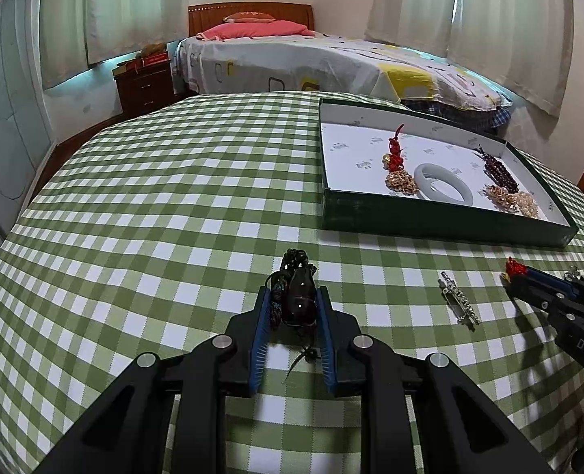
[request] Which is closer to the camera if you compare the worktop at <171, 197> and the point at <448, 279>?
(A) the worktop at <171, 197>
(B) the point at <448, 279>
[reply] B
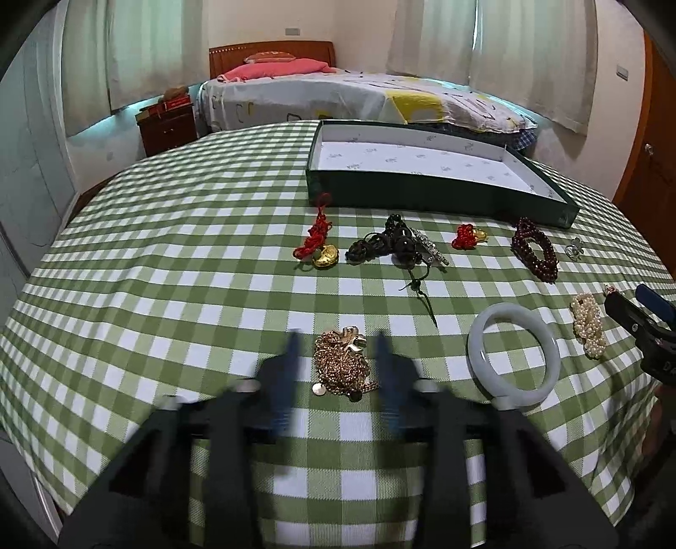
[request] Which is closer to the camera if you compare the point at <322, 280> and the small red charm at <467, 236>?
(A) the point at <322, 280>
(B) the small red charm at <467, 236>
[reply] A
